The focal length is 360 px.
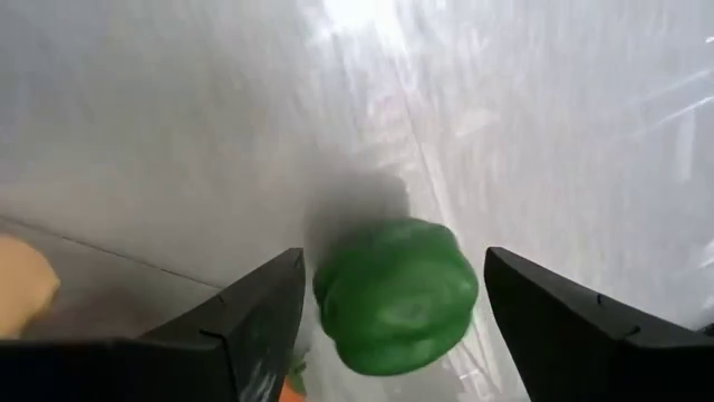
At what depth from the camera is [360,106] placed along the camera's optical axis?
19.2 cm

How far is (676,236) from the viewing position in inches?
12.08

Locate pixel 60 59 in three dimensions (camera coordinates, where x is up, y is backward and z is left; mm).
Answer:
(62, -152, 128)

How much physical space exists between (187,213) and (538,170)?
0.717ft

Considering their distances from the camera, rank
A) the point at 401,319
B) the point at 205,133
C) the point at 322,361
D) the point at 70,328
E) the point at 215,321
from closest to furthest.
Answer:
the point at 215,321 → the point at 401,319 → the point at 205,133 → the point at 70,328 → the point at 322,361

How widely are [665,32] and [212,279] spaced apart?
31.3 cm

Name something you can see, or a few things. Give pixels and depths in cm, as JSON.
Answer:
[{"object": "pepper", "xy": [397, 296], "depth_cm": 15.8}]

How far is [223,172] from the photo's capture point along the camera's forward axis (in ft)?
0.620

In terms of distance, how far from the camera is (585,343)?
0.064 meters

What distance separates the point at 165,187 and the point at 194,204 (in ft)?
0.055

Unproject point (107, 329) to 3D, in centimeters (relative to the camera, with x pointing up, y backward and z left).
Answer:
(-7.3, -20.8, 14.7)

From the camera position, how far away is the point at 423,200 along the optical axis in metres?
0.227

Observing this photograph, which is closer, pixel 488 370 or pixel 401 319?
pixel 401 319

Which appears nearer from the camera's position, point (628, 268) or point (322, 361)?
point (322, 361)

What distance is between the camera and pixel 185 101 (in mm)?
171

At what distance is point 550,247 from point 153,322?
0.279 m

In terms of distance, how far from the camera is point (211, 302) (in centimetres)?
7.1

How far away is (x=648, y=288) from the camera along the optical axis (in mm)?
330
